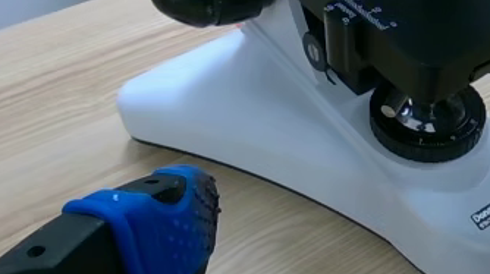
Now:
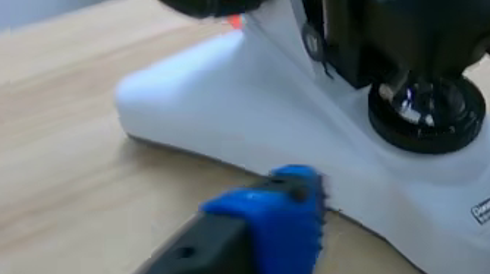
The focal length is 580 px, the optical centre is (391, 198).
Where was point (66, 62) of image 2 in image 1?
[67, 61]
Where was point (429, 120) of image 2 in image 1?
[429, 128]
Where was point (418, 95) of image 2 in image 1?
[419, 106]
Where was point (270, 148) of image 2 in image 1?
[273, 153]
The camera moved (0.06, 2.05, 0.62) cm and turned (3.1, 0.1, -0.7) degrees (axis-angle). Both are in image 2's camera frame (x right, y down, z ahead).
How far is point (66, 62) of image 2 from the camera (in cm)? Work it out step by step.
Same point in image 1: (67, 61)
Lens distortion: small
Corrected for the turn = (67, 61) rotated by (-3.1, -0.1, 0.7) degrees = (71, 90)
Shift in y = 90 − 62 = 28 px
Pixels from centre = 90 − 198 = -108 px
Depth = (focal length × move down − pixels from centre × move ahead) ÷ shift = (580 × 2.05 − (-108) × 0.62) ÷ 28 = (1189 − (-66.96)) ÷ 28 = 1255.96 ÷ 28 = 44.9 cm
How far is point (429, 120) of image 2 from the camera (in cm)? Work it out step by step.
Same point in image 1: (429, 128)
Lens distortion: small
Corrected for the turn = (429, 128) rotated by (-3.1, -0.1, 0.7) degrees = (428, 160)
Shift in y = 160 − 120 = 40 px
Pixels from centre = 160 − 198 = -38 px
Depth = (focal length × move down − pixels from centre × move ahead) ÷ shift = (580 × 2.05 − (-38) × 0.62) ÷ 40 = (1189 − (-23.56)) ÷ 40 = 1212.56 ÷ 40 = 30.3 cm
